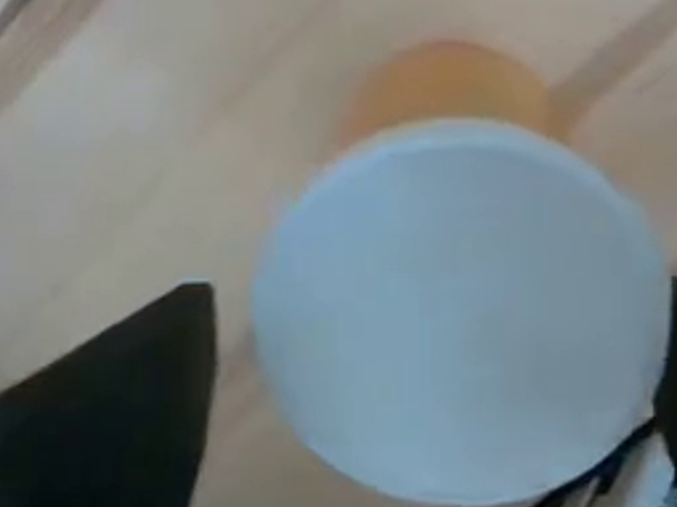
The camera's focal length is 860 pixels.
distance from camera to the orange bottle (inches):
3
